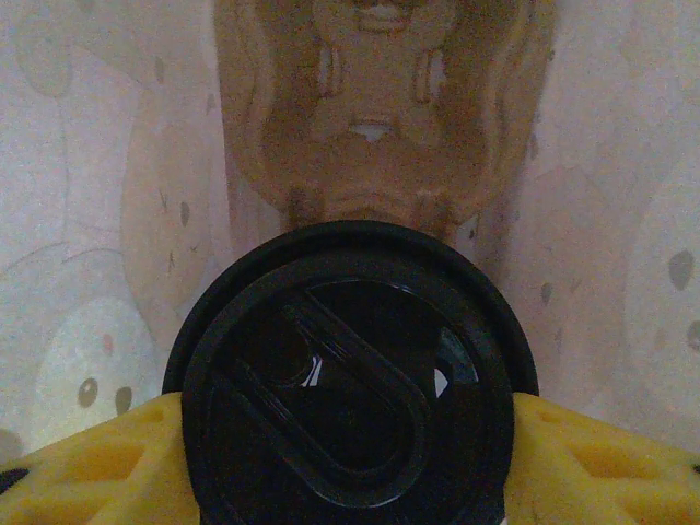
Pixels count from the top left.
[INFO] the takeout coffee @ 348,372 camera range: 0.088 m.
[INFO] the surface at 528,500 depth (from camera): 0.080 m.
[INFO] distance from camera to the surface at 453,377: 0.088 m.
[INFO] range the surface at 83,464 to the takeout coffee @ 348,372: 0.048 m.
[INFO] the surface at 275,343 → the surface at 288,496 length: 0.031 m.
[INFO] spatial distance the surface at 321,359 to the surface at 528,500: 0.048 m.
